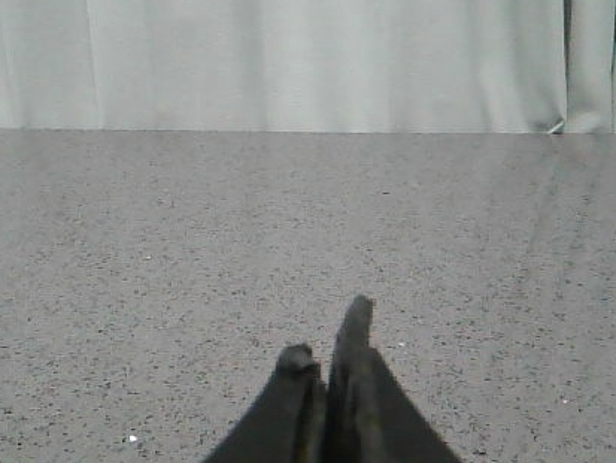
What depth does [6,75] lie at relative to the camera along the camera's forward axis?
821mm

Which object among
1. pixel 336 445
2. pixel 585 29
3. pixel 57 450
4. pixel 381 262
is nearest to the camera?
pixel 336 445

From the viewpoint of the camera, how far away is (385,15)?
789mm

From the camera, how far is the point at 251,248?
567 mm

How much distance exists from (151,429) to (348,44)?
0.543 m

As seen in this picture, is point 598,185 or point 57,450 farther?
point 598,185

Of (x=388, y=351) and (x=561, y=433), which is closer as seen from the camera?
(x=561, y=433)

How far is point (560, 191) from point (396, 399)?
2.038 feet

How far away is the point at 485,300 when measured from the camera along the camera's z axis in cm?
49.1

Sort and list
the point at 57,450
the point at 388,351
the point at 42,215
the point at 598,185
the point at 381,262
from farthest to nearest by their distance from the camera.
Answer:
the point at 598,185 > the point at 42,215 > the point at 381,262 > the point at 388,351 > the point at 57,450

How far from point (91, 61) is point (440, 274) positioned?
1.597 feet

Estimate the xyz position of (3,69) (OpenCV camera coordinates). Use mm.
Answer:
(-331, -176, 819)

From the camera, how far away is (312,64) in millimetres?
819

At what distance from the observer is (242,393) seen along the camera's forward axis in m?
0.403

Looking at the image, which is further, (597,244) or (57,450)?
(597,244)

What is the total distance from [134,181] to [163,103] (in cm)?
16.5

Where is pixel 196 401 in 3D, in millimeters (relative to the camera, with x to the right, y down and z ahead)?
(-60, 91, 397)

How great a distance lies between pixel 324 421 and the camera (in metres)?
0.112

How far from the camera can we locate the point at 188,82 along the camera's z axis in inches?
32.25

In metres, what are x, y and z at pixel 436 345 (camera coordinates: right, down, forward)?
(0.078, 0.070, 0.444)

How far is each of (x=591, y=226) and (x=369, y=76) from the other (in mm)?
323

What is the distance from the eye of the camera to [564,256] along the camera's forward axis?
1.818 feet

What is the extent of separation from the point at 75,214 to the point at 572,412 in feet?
1.403
